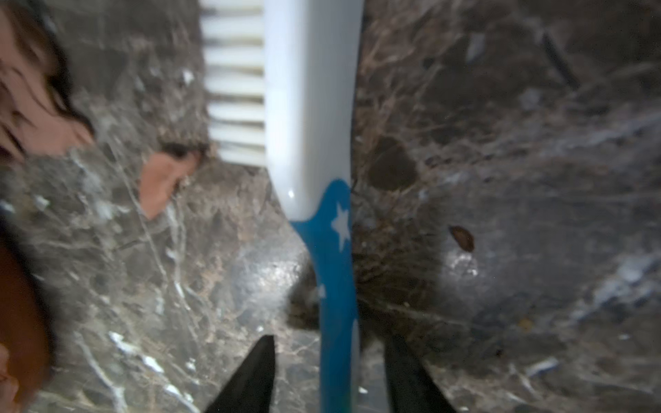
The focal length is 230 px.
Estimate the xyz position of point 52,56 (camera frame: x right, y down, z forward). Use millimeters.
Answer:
(-110, -58, 93)

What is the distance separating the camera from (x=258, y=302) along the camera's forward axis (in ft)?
0.350

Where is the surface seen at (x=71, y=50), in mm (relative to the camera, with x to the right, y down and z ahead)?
(-103, -61, 93)

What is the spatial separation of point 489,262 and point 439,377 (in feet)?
0.169

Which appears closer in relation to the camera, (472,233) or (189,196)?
(472,233)

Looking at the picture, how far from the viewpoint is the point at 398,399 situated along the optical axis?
7.7 centimetres

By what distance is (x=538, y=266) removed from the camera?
7.7cm

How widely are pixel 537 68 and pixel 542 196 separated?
0.113 ft

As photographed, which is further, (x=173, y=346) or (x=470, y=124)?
(x=173, y=346)

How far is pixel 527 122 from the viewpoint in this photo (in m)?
0.067

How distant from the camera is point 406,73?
0.071 meters

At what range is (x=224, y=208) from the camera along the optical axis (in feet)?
0.320

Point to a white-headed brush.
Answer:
[308,107]

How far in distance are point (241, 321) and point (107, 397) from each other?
136 mm

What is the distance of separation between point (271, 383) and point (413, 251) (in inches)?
2.80

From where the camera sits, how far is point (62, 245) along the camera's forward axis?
126 mm

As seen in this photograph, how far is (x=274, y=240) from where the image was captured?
9.6 cm
